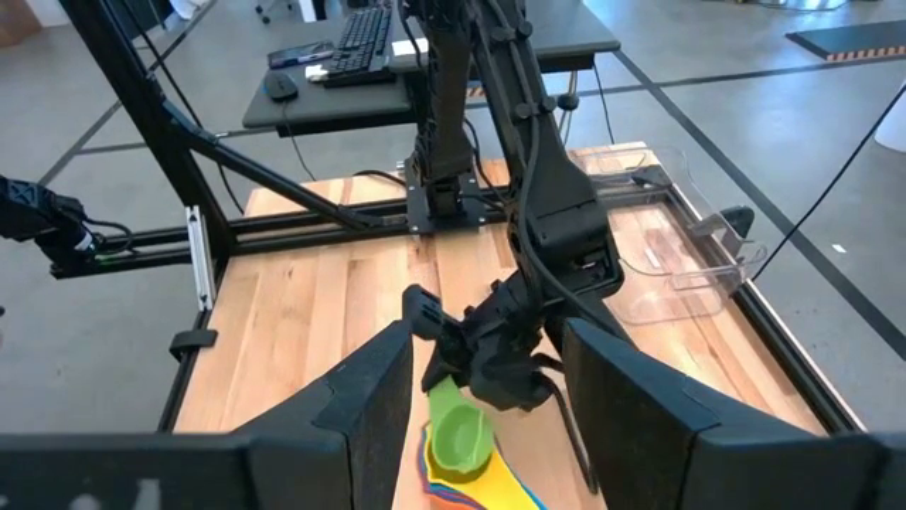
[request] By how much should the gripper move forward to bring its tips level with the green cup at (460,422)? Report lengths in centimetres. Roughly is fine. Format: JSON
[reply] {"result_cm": 27}
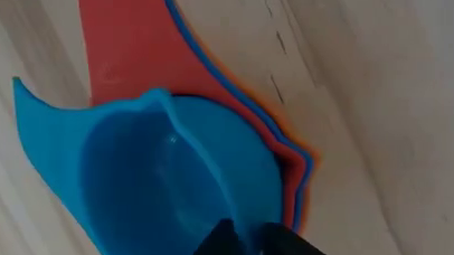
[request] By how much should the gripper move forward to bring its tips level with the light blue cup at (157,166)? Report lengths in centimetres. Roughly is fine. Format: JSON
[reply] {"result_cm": 3}
